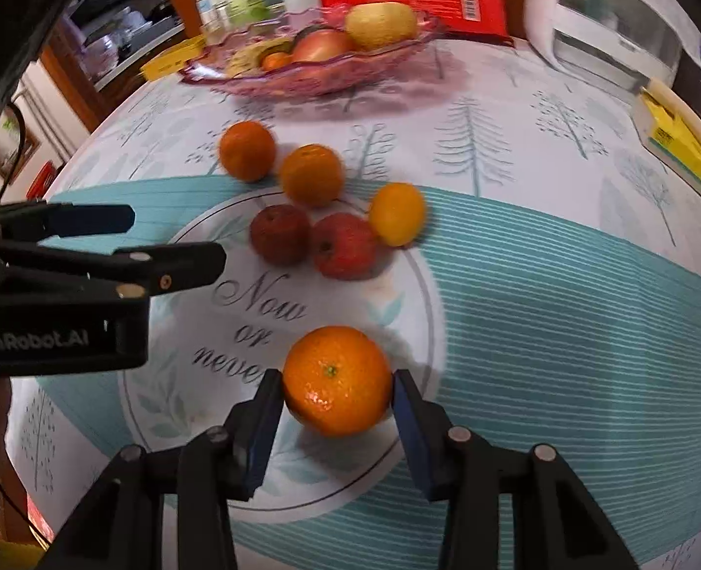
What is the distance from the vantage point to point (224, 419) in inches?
5.23

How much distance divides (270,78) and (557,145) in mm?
242

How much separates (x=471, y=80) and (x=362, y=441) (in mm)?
350

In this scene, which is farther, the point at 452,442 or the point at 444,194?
the point at 444,194

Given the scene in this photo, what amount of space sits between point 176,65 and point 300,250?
0.61m

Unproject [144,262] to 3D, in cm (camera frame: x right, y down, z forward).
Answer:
(-6.3, -0.8, 7.7)

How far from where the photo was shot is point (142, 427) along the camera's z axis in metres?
0.13

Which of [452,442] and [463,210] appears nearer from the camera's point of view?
[452,442]

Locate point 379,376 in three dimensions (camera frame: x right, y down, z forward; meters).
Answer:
(0.011, 0.033, 0.105)

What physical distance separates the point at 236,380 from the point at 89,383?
0.13 meters

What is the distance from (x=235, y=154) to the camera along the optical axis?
0.583ft

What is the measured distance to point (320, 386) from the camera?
0.10m

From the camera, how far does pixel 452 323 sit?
0.14 metres

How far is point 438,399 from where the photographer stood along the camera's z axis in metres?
0.13

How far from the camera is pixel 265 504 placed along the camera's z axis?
111 mm

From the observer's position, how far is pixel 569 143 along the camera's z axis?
0.657ft

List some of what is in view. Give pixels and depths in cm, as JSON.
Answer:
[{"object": "orange", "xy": [335, 379], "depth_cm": 10.0}]

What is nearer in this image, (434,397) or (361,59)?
(434,397)
